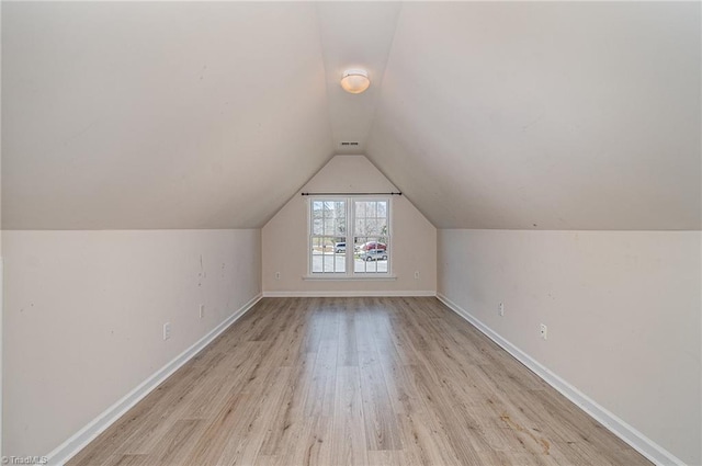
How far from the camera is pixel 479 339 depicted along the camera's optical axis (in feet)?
12.1

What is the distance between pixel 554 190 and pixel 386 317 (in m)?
2.96

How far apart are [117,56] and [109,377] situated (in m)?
1.86

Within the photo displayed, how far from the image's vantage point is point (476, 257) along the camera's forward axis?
4207 mm

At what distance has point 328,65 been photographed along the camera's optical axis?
8.34 feet

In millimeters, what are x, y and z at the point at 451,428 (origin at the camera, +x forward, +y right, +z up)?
(2045, 606, -1180)

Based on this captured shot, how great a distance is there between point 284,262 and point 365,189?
1.94 meters

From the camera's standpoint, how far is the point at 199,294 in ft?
11.1

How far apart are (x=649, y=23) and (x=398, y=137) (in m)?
2.57

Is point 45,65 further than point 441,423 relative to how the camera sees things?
No

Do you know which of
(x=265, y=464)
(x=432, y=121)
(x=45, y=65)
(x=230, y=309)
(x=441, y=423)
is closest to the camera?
(x=45, y=65)

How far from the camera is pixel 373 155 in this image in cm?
518

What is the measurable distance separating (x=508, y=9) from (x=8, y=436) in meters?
2.80

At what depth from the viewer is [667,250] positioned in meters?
1.74

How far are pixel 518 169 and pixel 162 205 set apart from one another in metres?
2.42

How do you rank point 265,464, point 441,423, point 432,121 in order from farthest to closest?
1. point 432,121
2. point 441,423
3. point 265,464

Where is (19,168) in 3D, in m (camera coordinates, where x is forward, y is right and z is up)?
(1.30, -1.27, 0.25)

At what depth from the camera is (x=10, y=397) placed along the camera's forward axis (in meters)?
1.49

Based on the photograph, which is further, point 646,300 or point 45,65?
point 646,300

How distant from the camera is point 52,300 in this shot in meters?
1.71

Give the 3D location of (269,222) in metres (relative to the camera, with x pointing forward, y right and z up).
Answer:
(5.99, -1.45, 0.19)

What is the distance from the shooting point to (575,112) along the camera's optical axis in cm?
151
